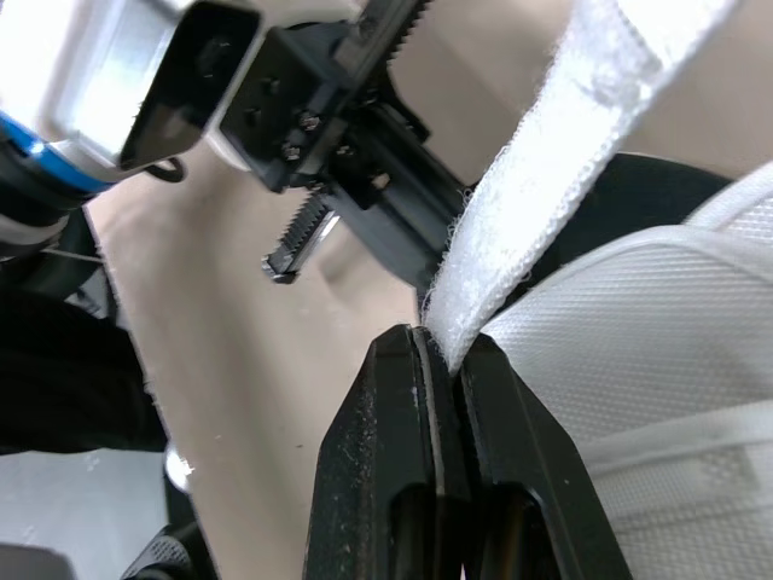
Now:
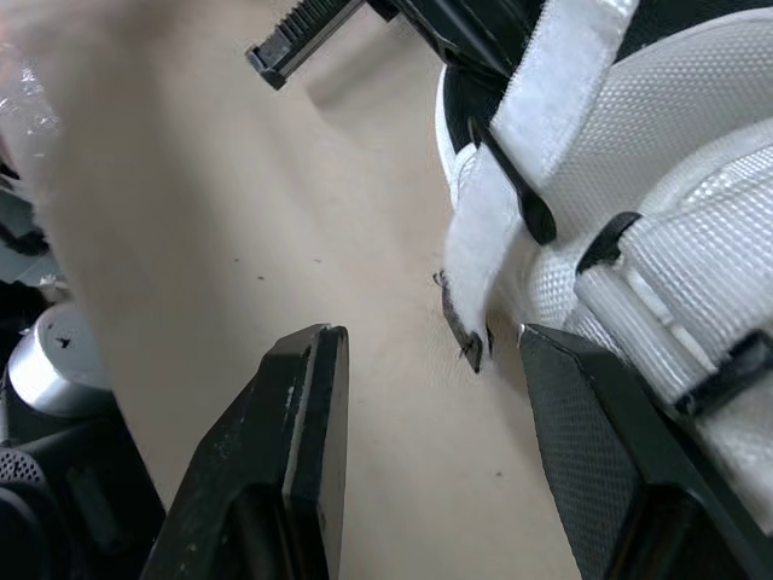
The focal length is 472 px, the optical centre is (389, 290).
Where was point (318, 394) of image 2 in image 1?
on the gripper
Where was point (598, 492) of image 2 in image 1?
on the gripper
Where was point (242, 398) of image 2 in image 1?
on the gripper
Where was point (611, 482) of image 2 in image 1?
on the gripper
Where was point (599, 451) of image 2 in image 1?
on the gripper
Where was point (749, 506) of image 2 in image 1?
on the gripper
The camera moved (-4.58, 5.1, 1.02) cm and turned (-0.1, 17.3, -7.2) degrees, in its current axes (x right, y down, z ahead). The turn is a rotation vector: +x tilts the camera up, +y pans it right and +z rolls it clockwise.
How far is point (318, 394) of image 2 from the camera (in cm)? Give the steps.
Match in image 1: it moves with the camera, so can't triangulate
Depth ~ 6.9 cm
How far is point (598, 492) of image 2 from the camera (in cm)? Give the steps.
Match in image 1: it moves with the camera, so can't triangulate
Depth ~ 6.7 cm
